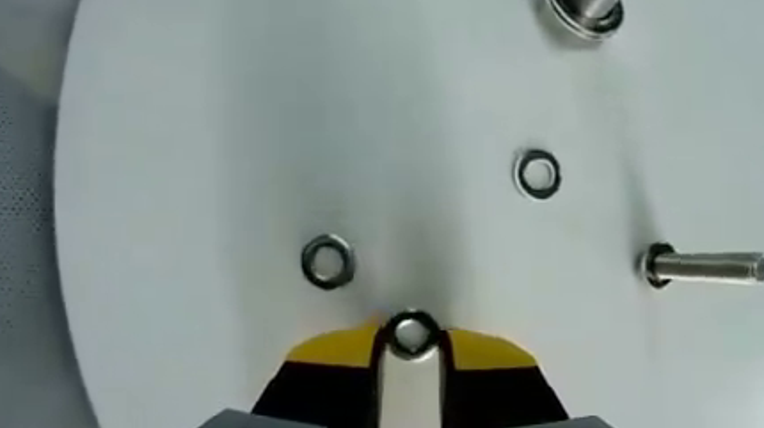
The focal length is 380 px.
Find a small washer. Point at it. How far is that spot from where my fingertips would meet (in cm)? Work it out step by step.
Where the fingertips would meet: at (405, 340), depth ~ 12.5 cm
Small washer: at (329, 261), depth ~ 12.7 cm
Forward = object depth - fingertip depth = 12.7 - 12.5 = 0.2 cm
Right of the fingertips ~ -2.6 cm
Down from the fingertips ~ -2.9 cm
Distance = sqrt(forward**2 + right**2 + down**2) = sqrt(0.2**2 + (-2.6)**2 + (-2.9)**2) = 3.9 cm
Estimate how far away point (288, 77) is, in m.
0.140
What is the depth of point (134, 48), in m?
0.146
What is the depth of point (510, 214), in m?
0.129
